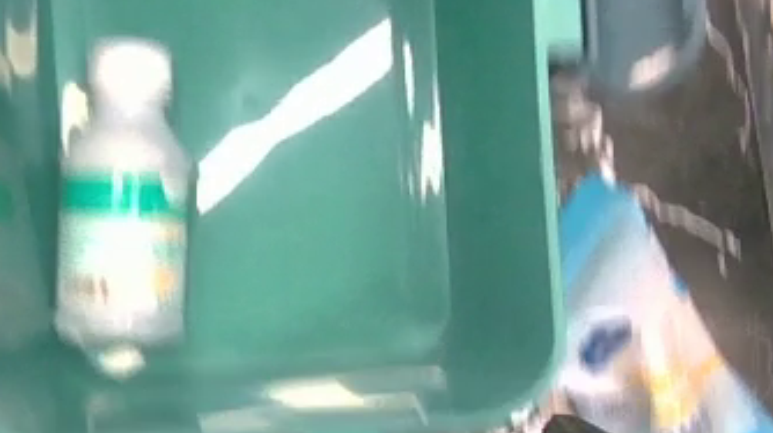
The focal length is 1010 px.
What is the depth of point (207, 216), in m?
0.377
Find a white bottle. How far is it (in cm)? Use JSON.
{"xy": [123, 188], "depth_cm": 33.2}
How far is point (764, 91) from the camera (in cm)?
36.9
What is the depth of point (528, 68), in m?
0.258
